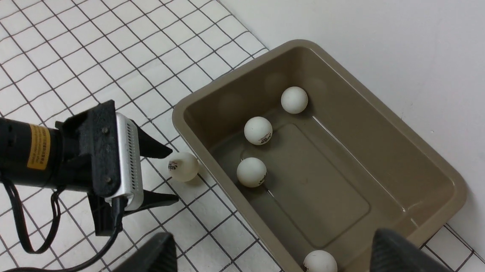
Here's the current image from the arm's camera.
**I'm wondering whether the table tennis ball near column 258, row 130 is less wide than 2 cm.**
No.

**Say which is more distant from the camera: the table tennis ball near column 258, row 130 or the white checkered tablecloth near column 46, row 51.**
white checkered tablecloth

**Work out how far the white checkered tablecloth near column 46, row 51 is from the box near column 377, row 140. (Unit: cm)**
54.5

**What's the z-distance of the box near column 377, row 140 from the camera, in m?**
0.508

